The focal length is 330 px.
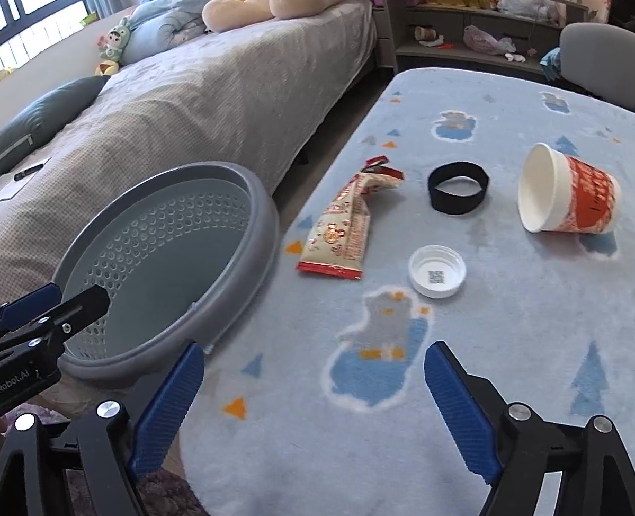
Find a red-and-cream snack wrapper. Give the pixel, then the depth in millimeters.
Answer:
[346,226], 242 millimeters

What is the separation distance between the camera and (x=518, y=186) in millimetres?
246

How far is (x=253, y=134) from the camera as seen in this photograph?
785 millimetres

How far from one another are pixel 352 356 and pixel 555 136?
14.77 inches

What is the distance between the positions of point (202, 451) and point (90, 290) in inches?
4.61

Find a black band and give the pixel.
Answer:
(457, 186)

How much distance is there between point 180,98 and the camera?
570 millimetres

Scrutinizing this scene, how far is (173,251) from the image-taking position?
1.350 ft

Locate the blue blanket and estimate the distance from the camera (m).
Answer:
(526, 380), 0.157 m

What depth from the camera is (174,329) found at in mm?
192

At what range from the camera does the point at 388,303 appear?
0.704 feet

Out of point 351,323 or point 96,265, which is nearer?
point 351,323

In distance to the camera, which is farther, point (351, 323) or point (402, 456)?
point (351, 323)

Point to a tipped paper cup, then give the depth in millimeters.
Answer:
(568, 197), 179 millimeters

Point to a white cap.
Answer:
[436,270]

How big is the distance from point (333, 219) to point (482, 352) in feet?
0.474

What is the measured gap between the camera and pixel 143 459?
6.1 centimetres

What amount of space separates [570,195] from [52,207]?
25.52 inches

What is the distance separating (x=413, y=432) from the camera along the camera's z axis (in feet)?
0.511

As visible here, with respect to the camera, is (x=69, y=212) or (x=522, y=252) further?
(x=69, y=212)

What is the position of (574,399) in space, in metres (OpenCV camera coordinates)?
(0.158, 0.086, 0.138)

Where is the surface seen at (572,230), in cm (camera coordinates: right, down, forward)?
(20.1, -2.2, 19.7)
